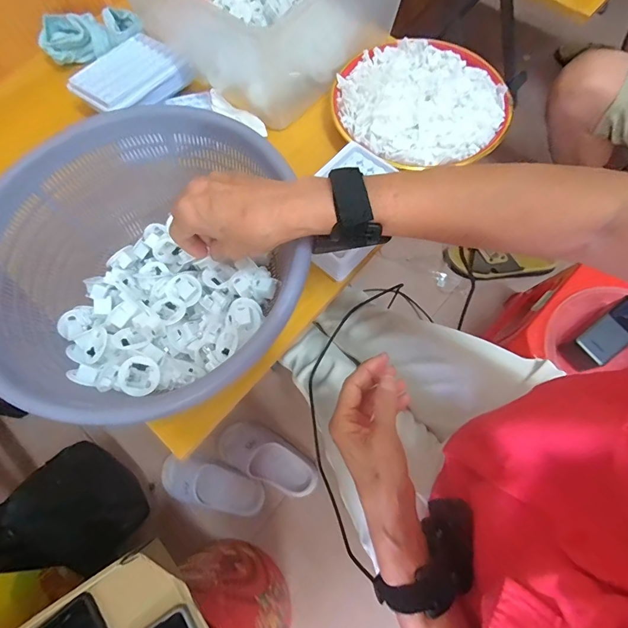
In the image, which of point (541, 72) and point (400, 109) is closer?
point (400, 109)

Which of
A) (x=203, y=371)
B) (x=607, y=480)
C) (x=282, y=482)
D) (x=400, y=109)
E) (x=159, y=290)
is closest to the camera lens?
(x=607, y=480)

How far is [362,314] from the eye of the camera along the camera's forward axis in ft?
1.945

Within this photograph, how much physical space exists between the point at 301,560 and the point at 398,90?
0.900m

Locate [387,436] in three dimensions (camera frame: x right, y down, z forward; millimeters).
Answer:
(58, 98, 298)

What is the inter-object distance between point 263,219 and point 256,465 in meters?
0.644

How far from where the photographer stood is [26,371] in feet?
0.970

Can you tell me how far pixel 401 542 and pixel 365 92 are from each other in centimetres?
48.9

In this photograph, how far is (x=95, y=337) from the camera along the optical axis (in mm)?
333

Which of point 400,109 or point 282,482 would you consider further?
point 282,482

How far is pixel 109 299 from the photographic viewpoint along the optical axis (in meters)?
0.368

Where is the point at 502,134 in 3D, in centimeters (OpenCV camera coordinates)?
(23.2, -22.1, 45.9)

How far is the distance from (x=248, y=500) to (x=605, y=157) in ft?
3.231

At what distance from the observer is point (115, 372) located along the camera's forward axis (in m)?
0.311

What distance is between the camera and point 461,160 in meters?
0.446

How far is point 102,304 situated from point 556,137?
81.0cm

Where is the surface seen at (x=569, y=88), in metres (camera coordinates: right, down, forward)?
(0.429, -0.379, 0.628)

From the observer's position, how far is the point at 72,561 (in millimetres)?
580

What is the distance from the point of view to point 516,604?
23.3 cm

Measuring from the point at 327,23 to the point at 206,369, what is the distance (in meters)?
0.495

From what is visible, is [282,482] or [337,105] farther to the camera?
[282,482]

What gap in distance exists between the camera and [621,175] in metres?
0.242

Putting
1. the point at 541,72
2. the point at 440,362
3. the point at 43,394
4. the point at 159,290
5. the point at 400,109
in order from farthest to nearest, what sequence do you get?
the point at 541,72
the point at 440,362
the point at 400,109
the point at 159,290
the point at 43,394
